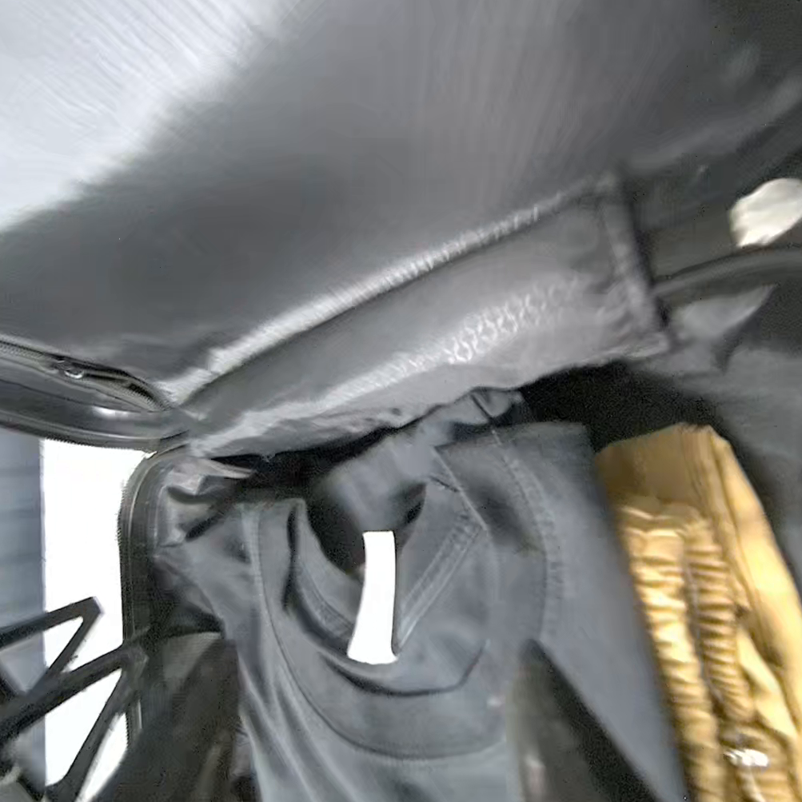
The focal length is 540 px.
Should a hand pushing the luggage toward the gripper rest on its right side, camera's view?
no
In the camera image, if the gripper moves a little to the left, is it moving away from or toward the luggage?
toward
